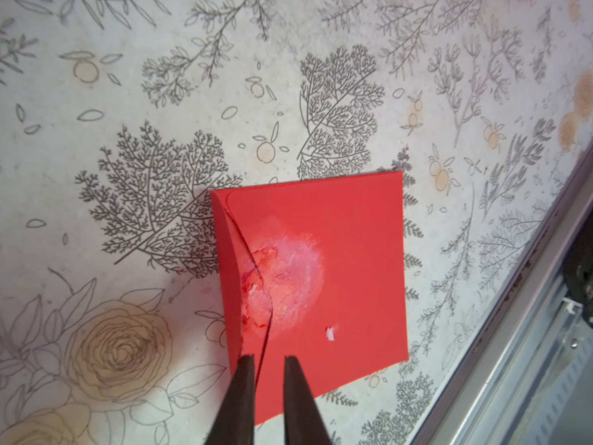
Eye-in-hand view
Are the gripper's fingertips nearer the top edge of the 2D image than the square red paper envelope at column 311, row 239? No.
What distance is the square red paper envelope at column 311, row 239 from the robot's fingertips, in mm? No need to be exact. Distance is 57 mm.
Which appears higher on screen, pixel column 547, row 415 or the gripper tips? The gripper tips are higher in the photo.
